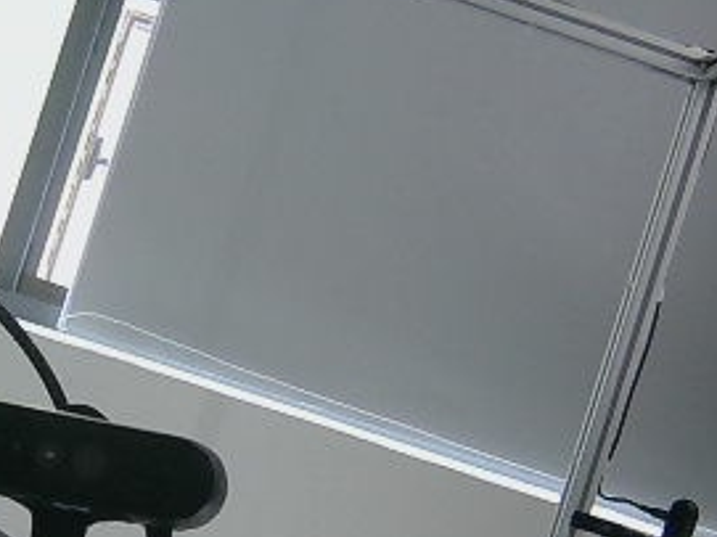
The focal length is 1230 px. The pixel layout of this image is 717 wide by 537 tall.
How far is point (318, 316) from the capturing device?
104.42 inches

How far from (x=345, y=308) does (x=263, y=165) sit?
0.35 m

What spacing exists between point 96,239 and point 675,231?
1447mm

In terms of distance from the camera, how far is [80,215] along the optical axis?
2763mm

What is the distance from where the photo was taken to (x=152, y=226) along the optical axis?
8.561ft

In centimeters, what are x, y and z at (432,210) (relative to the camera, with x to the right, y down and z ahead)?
(15.4, -12.1, 271.6)

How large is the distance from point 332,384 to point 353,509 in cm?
29.0

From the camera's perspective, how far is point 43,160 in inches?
108.32

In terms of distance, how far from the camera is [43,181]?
108.06 inches

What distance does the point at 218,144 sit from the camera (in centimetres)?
265.0

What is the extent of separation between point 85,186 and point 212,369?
53.5 cm

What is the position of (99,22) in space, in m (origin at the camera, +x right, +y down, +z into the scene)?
(-0.584, -0.554, 2.794)

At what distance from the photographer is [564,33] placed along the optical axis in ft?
4.85

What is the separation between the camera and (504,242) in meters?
2.74

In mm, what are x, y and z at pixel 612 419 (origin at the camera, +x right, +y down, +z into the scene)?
(282, 171, 1420)

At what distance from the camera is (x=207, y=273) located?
262.1 cm
